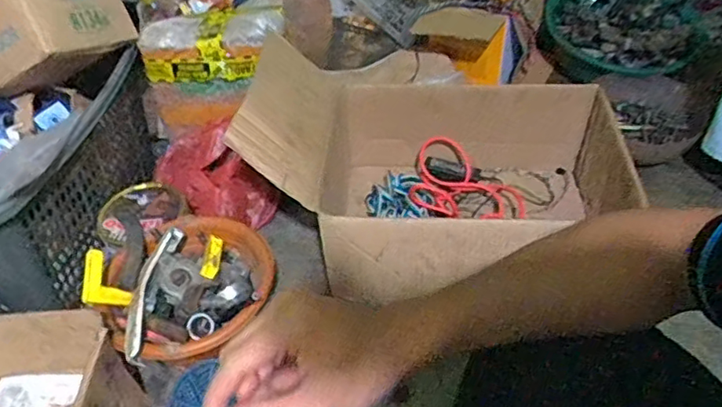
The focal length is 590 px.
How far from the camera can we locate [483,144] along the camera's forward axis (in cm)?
119.1

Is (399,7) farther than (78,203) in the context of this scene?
Yes

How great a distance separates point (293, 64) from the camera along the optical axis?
3.364 ft

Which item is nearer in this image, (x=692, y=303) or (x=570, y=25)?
(x=692, y=303)

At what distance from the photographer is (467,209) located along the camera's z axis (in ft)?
3.702

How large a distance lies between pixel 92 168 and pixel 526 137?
79.4 centimetres

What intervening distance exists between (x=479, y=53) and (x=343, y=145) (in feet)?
1.238

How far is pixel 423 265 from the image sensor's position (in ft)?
2.932

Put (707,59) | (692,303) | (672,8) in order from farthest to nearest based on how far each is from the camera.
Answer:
(672,8), (707,59), (692,303)

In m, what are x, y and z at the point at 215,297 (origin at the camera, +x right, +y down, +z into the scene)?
(-0.209, 0.134, 0.846)

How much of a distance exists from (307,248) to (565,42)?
75.3 cm

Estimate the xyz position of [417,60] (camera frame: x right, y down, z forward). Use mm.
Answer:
(136, -346, 1434)

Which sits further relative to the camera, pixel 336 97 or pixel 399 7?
pixel 399 7

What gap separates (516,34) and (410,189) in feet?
1.594

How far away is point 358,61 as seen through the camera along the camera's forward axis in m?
1.621

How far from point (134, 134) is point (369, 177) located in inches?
18.41

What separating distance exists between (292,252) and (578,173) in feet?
1.922

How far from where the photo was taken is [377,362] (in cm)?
35.3

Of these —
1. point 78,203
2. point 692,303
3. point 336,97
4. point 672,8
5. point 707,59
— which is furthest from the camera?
point 672,8

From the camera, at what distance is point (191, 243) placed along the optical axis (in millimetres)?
988

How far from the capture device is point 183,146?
114.3 centimetres

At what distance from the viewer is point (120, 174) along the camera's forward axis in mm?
1073

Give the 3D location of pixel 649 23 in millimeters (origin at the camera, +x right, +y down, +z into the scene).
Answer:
(636, -396, 1302)
